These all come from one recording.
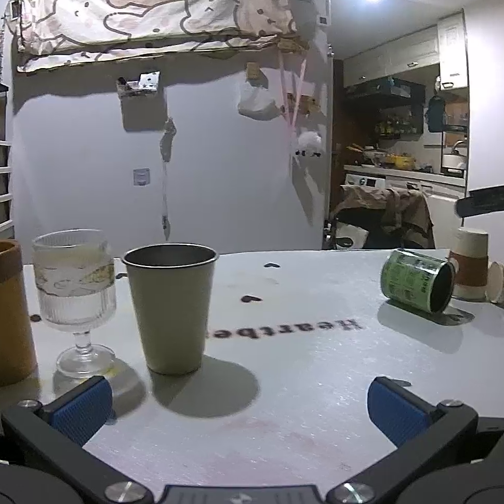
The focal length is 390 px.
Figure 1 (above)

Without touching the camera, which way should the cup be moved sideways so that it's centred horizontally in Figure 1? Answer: Right.
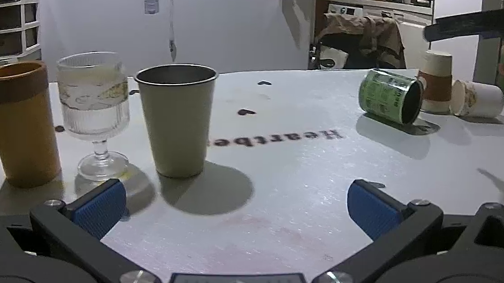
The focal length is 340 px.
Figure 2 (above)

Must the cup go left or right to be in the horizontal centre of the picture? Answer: Right.
